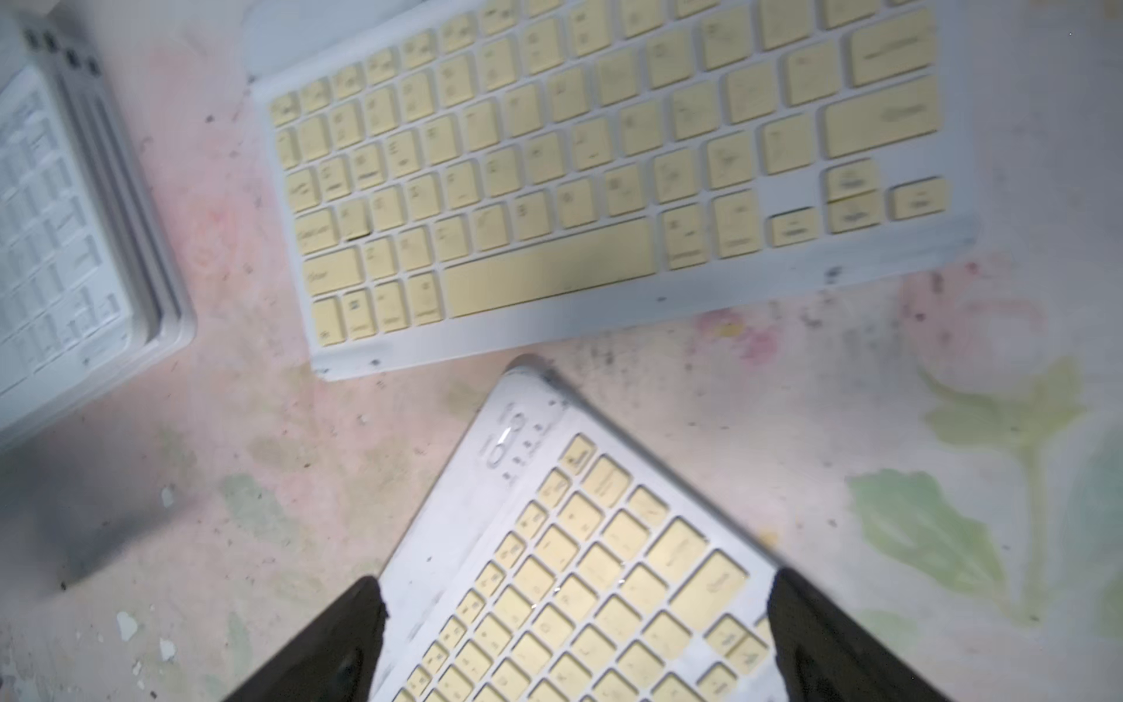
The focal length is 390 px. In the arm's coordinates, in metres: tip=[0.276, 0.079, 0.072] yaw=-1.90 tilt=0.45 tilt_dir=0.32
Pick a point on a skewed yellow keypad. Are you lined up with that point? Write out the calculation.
Skewed yellow keypad: at (595, 547)
Where the gripper would land: (614, 483)
Gap right in the picture ≈ -0.007 m
Gap up in the picture ≈ -0.027 m
Picture right, in the arm's axes = (cos(yaw), sin(yaw)) = (cos(-1.90), sin(-1.90)) = (-0.323, -0.946)
Picture up, in the arm's axes = (-sin(yaw), cos(yaw)) = (0.946, -0.323)
Move = gap right × picture right + gap up × picture up = -0.007 × (-0.323, -0.946) + (-0.027) × (0.946, -0.323) = (-0.023, 0.015) m
Goal = tip + move = (0.276, 0.079) + (-0.023, 0.015) = (0.253, 0.094) m
Length of the move = √((-0.023)² + 0.015²) = 0.027 m
Lined up (within 0.02 m)? 0.027 ≥ 0.02, so no
